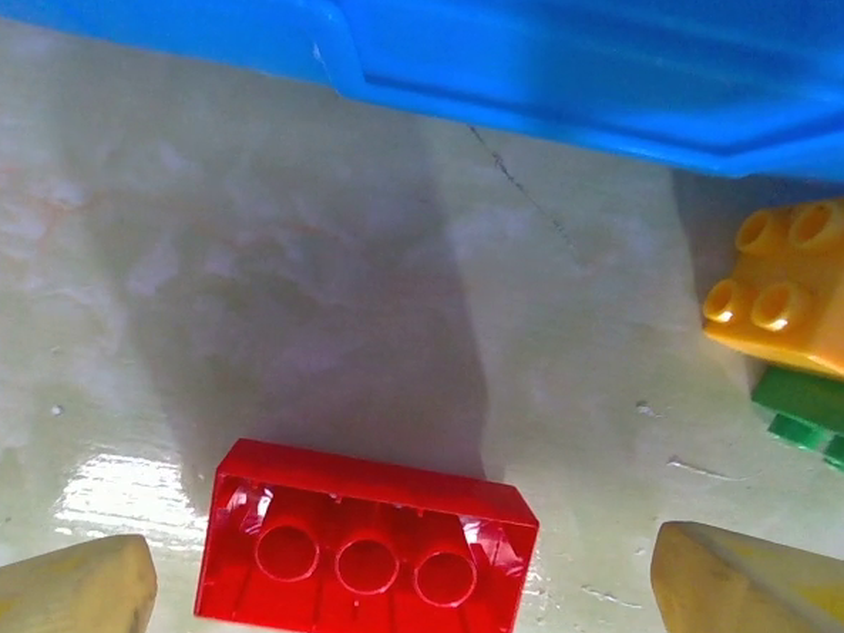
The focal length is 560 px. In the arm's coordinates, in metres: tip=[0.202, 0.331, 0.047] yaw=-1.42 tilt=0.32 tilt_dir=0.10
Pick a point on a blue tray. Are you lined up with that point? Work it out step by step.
Blue tray: at (574, 70)
Where the gripper would land: (400, 507)
Error right in the picture ~ 0.026 m
Error up in the picture ~ 0.075 m
Picture right, in the arm's axes = (cos(yaw), sin(yaw)) = (cos(-1.42), sin(-1.42)) = (0.150, -0.989)
Picture up, in the arm's axes = (-sin(yaw), cos(yaw)) = (0.989, 0.150)
Move = error right * picture right + error up * picture up = 0.026 * (0.150, -0.989) + 0.075 * (0.989, 0.150) = (0.078, -0.014) m
New position = tip + move = (0.202, 0.331) + (0.078, -0.014) = (0.280, 0.317) m
Length of the move = sqrt(0.078**2 + (-0.014)**2) = 0.079 m
Lined up (within 0.02 m)? 0.079 >= 0.02, so no
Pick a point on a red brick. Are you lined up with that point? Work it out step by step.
Red brick: at (367, 549)
Where the gripper would land: (400, 507)
Error right in the picture ~ -0.006 m
Error up in the picture ~ -0.006 m
Picture right, in the arm's axes = (cos(yaw), sin(yaw)) = (cos(-1.42), sin(-1.42)) = (0.150, -0.989)
Picture up, in the arm's axes = (-sin(yaw), cos(yaw)) = (0.989, 0.150)
Move = error right * picture right + error up * picture up = -0.006 * (0.150, -0.989) + (-0.006) * (0.989, 0.150) = (-0.007, 0.005) m
New position = tip + move = (0.202, 0.331) + (-0.007, 0.005) = (0.195, 0.336) m
Length of the move = sqrt((-0.007)**2 + 0.005**2) = 0.009 m
Lined up (within 0.02 m)? 0.009 < 0.02, so yes
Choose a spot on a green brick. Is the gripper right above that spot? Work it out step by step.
Green brick: at (804, 410)
Where the gripper would land: (400, 507)
Error right in the picture ~ 0.086 m
Error up in the picture ~ 0.017 m
Picture right, in the arm's axes = (cos(yaw), sin(yaw)) = (cos(-1.42), sin(-1.42)) = (0.150, -0.989)
Picture up, in the arm's axes = (-sin(yaw), cos(yaw)) = (0.989, 0.150)
Move = error right * picture right + error up * picture up = 0.086 * (0.150, -0.989) + 0.017 * (0.989, 0.150) = (0.030, -0.083) m
New position = tip + move = (0.202, 0.331) + (0.030, -0.083) = (0.232, 0.248) m
Length of the move = sqrt(0.030**2 + (-0.083)**2) = 0.088 m
Lined up (within 0.02 m)? 0.088 >= 0.02, so no
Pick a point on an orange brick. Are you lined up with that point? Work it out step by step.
Orange brick: at (786, 282)
Where the gripper would land: (400, 507)
Error right in the picture ~ 0.074 m
Error up in the picture ~ 0.044 m
Picture right, in the arm's axes = (cos(yaw), sin(yaw)) = (cos(-1.42), sin(-1.42)) = (0.150, -0.989)
Picture up, in the arm's axes = (-sin(yaw), cos(yaw)) = (0.989, 0.150)
Move = error right * picture right + error up * picture up = 0.074 * (0.150, -0.989) + 0.044 * (0.989, 0.150) = (0.055, -0.067) m
New position = tip + move = (0.202, 0.331) + (0.055, -0.067) = (0.257, 0.264) m
Length of the move = sqrt(0.055**2 + (-0.067)**2) = 0.087 m
Lined up (within 0.02 m)? 0.087 >= 0.02, so no
